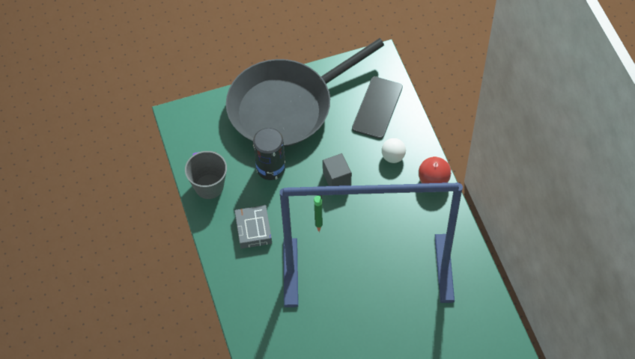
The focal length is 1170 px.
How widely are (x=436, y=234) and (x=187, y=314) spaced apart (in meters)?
1.099

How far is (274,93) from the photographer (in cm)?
274.9

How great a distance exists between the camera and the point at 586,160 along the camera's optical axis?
101.81 inches

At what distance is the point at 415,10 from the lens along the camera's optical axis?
3949 millimetres

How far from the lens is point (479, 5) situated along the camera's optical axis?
3.955 meters

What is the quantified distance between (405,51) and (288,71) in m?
1.173

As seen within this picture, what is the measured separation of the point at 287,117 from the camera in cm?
271.4

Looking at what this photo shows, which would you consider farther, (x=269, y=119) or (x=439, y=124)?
(x=439, y=124)

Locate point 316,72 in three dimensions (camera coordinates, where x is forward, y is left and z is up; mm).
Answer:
(2726, 3, 248)

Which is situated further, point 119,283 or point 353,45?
point 353,45

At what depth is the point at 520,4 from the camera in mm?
2707

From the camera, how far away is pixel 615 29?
12.776 ft

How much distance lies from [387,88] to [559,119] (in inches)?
15.82

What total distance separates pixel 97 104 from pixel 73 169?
250mm

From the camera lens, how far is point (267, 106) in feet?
8.957

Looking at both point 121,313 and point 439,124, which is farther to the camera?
point 439,124

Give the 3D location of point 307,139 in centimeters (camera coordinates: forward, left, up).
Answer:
(268.7, 2.3, 9.2)
